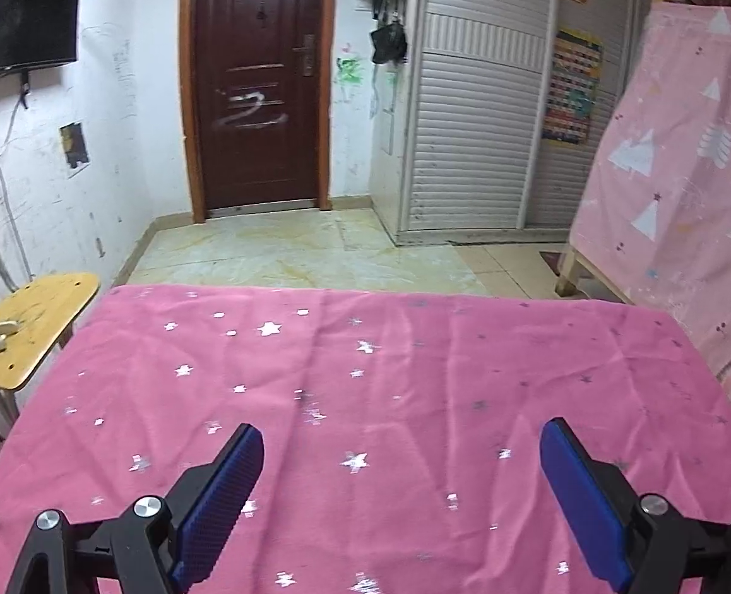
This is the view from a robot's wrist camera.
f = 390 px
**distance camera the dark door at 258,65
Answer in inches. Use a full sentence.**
In this image, the depth of the dark door at 258,65 is roughly 76.5 inches.

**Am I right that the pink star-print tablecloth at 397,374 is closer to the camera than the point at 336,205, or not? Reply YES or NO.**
YES.

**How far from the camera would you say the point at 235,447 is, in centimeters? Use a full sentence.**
The z-distance from the camera to the point at 235,447 is 9.7 centimeters.

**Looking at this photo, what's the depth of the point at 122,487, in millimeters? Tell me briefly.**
The point at 122,487 is at a depth of 169 millimeters.

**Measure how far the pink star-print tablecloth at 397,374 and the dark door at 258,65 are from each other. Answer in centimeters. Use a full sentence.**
The vector from the pink star-print tablecloth at 397,374 to the dark door at 258,65 has a length of 231.2 centimeters.

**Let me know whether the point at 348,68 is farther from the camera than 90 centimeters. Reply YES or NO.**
YES.

